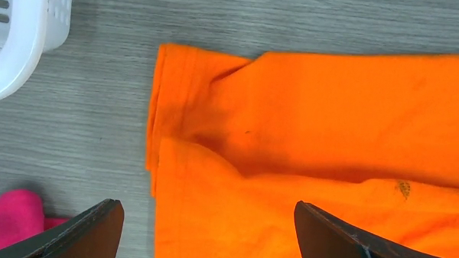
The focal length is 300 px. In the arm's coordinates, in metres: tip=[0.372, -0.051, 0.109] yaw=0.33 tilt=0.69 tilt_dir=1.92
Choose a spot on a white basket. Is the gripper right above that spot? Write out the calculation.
White basket: at (19, 21)
Spot straight below the gripper: (210, 180)
Offset right in the picture ~ -0.076 m
Offset up in the picture ~ 0.082 m
Picture right, in the arm's axes = (cos(yaw), sin(yaw)) = (cos(0.33), sin(0.33)) = (0.946, 0.324)
Picture up, in the arm's axes = (-sin(yaw), cos(yaw)) = (-0.324, 0.946)
Move = offset right * picture right + offset up * picture up = -0.076 * (0.946, 0.324) + 0.082 * (-0.324, 0.946) = (-0.098, 0.053) m
Target = tip + move = (0.372, -0.051) + (-0.098, 0.053) = (0.274, 0.002) m
Distance to move = sqrt((-0.098)**2 + 0.053**2) = 0.111 m
Lined up (within 0.02 m)? 0.111 >= 0.02, so no
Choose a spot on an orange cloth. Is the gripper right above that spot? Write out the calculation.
Orange cloth: at (340, 133)
Spot straight below the gripper: (210, 180)
Offset right in the picture ~ 0.097 m
Offset up in the picture ~ 0.031 m
Picture right, in the arm's axes = (cos(yaw), sin(yaw)) = (cos(0.33), sin(0.33)) = (0.946, 0.324)
Picture up, in the arm's axes = (-sin(yaw), cos(yaw)) = (-0.324, 0.946)
Move = offset right * picture right + offset up * picture up = 0.097 * (0.946, 0.324) + 0.031 * (-0.324, 0.946) = (0.082, 0.061) m
Target = tip + move = (0.372, -0.051) + (0.082, 0.061) = (0.454, 0.010) m
Distance to move = sqrt(0.082**2 + 0.061**2) = 0.102 m
Lined up (within 0.02 m)? 0.102 >= 0.02, so no
